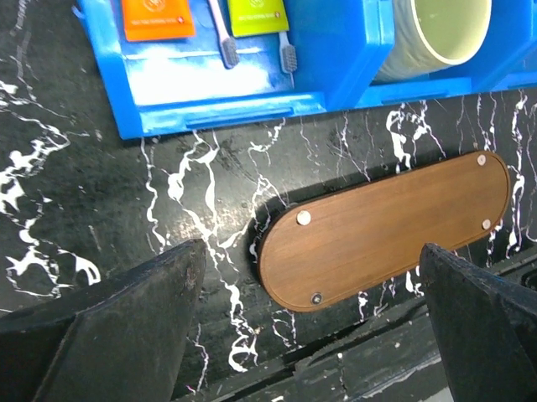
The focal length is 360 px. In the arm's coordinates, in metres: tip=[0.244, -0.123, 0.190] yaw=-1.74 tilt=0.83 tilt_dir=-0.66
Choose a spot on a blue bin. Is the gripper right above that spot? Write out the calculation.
Blue bin: at (175, 94)
Spot straight below the gripper: (217, 195)
Offset right in the image ≈ -0.029 m
Offset up in the image ≈ 0.080 m
Image right, in the arm's axes = (cos(yaw), sin(yaw)) = (cos(-1.74), sin(-1.74)) = (-0.168, -0.986)
Image up, in the arm's axes = (-sin(yaw), cos(yaw)) = (0.986, -0.168)
Move = offset right · image right + offset up · image up = -0.029 · (-0.168, -0.986) + 0.080 · (0.986, -0.168) = (0.084, 0.015) m
New position = tip + move = (0.244, -0.123) + (0.084, 0.015) = (0.328, -0.108) m
Length of the move = √(0.084² + 0.015²) = 0.085 m
Lined up (within 0.02 m)? 0.085 ≥ 0.02, so no
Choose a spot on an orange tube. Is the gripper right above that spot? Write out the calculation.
Orange tube: at (156, 18)
Spot straight below the gripper: (217, 195)
Offset right in the image ≈ -0.040 m
Offset up in the image ≈ 0.128 m
Image right, in the arm's axes = (cos(yaw), sin(yaw)) = (cos(-1.74), sin(-1.74)) = (-0.168, -0.986)
Image up, in the arm's axes = (-sin(yaw), cos(yaw)) = (0.986, -0.168)
Move = offset right · image right + offset up · image up = -0.040 · (-0.168, -0.986) + 0.128 · (0.986, -0.168) = (0.133, 0.018) m
New position = tip + move = (0.244, -0.123) + (0.133, 0.018) = (0.377, -0.105) m
Length of the move = √(0.133² + 0.018²) = 0.134 m
Lined up (within 0.02 m)? 0.134 ≥ 0.02, so no
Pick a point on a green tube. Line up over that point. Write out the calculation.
Green tube: at (257, 16)
Spot straight below the gripper: (217, 195)
Offset right in the image ≈ 0.031 m
Offset up in the image ≈ 0.139 m
Image right, in the arm's axes = (cos(yaw), sin(yaw)) = (cos(-1.74), sin(-1.74)) = (-0.168, -0.986)
Image up, in the arm's axes = (-sin(yaw), cos(yaw)) = (0.986, -0.168)
Move = offset right · image right + offset up · image up = 0.031 · (-0.168, -0.986) + 0.139 · (0.986, -0.168) = (0.132, -0.054) m
New position = tip + move = (0.244, -0.123) + (0.132, -0.054) = (0.376, -0.177) m
Length of the move = √(0.132² + (-0.054)²) = 0.143 m
Lined up already (within 0.02 m)? 0.143 ≥ 0.02, so no
